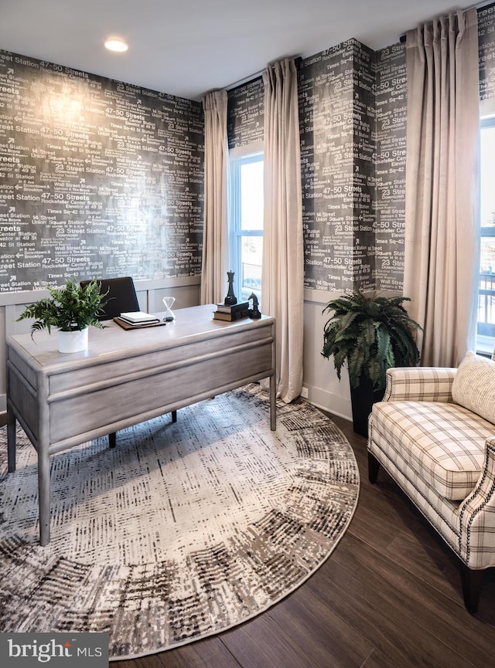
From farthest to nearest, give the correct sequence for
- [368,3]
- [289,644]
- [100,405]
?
[368,3] → [100,405] → [289,644]

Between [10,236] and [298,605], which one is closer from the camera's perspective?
[298,605]

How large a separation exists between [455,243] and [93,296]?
2.16 meters

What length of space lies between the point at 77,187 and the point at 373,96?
92.6 inches

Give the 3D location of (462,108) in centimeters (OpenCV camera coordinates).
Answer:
(128, -135, 261)

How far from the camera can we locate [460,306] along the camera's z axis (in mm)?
2717

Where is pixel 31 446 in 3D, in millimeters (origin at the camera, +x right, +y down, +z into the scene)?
(-1390, 726, 2811)

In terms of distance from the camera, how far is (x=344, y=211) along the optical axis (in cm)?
312

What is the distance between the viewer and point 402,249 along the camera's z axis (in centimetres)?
310

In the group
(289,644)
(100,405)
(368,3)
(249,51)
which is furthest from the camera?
(249,51)

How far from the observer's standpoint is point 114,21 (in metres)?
2.70

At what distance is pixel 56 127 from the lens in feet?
11.0

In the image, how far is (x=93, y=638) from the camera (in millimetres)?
1423

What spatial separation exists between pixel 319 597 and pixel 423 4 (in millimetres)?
3122

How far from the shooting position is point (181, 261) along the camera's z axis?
430 centimetres

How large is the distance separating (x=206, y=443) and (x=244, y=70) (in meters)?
2.92

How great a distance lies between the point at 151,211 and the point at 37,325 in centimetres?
224

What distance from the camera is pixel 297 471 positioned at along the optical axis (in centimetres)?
249

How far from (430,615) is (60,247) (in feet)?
10.9

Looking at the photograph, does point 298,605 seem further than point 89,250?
No

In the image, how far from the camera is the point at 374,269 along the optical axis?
10.8 ft

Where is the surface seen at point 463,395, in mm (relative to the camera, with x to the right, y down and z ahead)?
(1060, 303, 2143)

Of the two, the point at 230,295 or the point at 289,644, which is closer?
the point at 289,644
